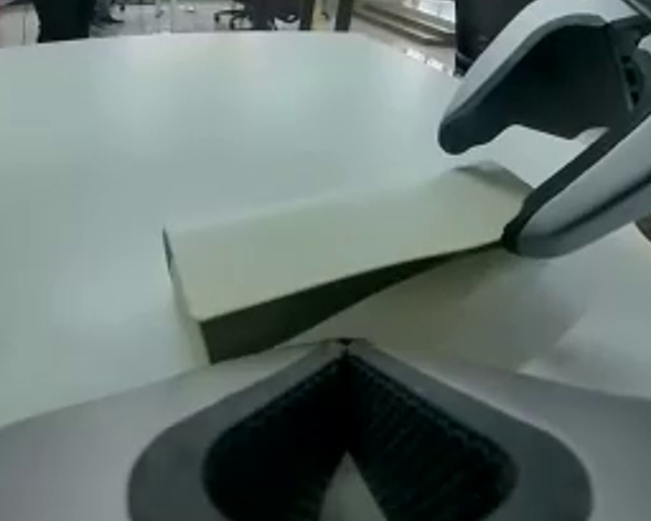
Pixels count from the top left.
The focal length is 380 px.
Input: Find the distance between pixel column 512, row 110 and the camera. No need to be exact. Reply in plain English.
Output: I'd estimate 17 cm.
Input: Which has the larger depth value, pixel column 202, row 49 or pixel column 596, row 290? Reply in plain English.
Output: pixel column 202, row 49
Input: Range to pixel column 31, row 288? No need to be exact. Reply in plain English.
Output: It's about 14 cm away.
Input: How far does pixel column 31, row 288 sit from pixel column 512, row 110? No need to be exact. Reply in plain English.
Output: It's about 24 cm.
